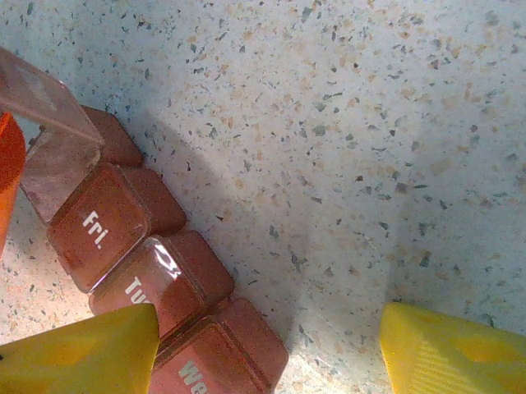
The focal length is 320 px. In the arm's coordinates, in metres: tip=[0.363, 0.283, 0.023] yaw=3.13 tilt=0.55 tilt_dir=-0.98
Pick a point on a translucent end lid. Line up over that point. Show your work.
Translucent end lid: at (45, 94)
Where the gripper would land: (281, 305)
Error right in the picture ≈ -0.065 m
Error up in the picture ≈ 0.068 m
Picture right, in the arm's axes = (cos(yaw), sin(yaw)) = (cos(3.13), sin(3.13)) = (-1.000, 0.012)
Picture up, in the arm's axes = (-sin(yaw), cos(yaw)) = (-0.012, -1.000)
Move = error right × picture right + error up × picture up = -0.065 × (-1.000, 0.012) + 0.068 × (-0.012, -1.000) = (0.064, -0.069) m
New position = tip + move = (0.363, 0.283) + (0.064, -0.069) = (0.427, 0.214) m
Length of the move = √(0.064² + (-0.069)²) = 0.094 m
Lined up before moving (within 0.02 m)? 0.094 ≥ 0.02, so no
